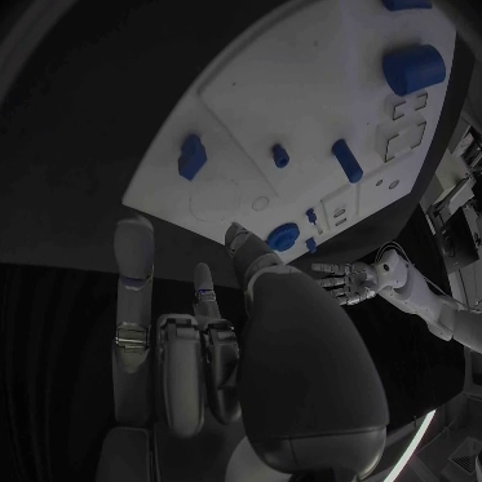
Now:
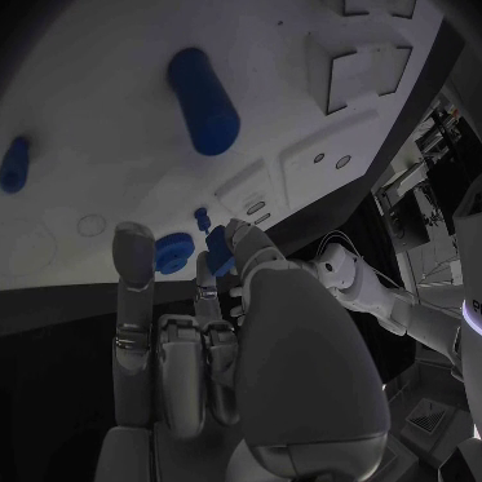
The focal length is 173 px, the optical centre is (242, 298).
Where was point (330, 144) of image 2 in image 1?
[386, 174]
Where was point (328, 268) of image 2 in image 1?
[386, 268]
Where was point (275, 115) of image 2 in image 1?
[359, 161]
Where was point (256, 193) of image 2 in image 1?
[342, 203]
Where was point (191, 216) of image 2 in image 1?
[304, 213]
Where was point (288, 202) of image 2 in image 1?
[358, 211]
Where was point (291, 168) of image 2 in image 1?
[363, 189]
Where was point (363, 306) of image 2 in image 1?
[413, 307]
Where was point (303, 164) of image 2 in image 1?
[369, 186]
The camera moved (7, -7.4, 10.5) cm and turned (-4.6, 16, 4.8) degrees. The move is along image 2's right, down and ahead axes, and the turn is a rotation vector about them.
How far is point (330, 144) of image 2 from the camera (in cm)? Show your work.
In image 1: (386, 174)
Lens distortion: too large to triangulate
Estimated depth ≈ 13.1 cm
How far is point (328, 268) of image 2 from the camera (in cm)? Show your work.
In image 1: (386, 268)
Lens distortion: too large to triangulate
Estimated depth ≈ 33.8 cm
